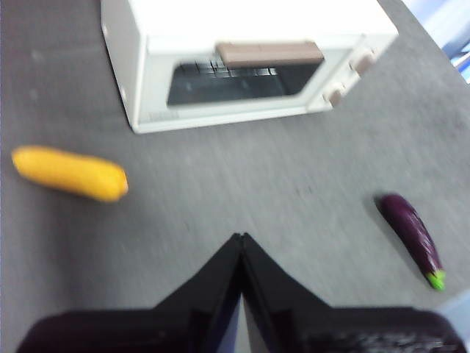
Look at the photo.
Not the length, the width: how wide is the yellow ridged vegetable? [millimeters] 46 millimeters.
